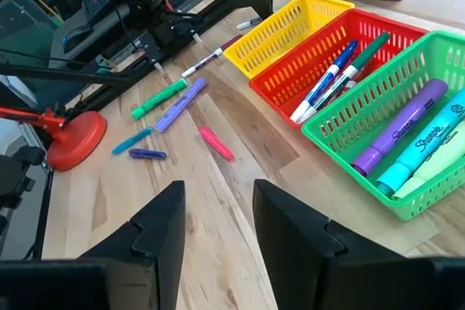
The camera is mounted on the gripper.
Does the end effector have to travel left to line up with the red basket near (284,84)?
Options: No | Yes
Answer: No
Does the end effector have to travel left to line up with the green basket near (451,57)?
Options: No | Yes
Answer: No
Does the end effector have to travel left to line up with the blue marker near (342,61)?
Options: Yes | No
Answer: No
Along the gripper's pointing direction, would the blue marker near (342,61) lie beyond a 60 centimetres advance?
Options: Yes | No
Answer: No
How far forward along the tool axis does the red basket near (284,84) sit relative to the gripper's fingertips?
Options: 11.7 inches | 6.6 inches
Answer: 11.7 inches
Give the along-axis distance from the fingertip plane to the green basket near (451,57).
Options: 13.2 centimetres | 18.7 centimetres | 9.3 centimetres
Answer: 18.7 centimetres
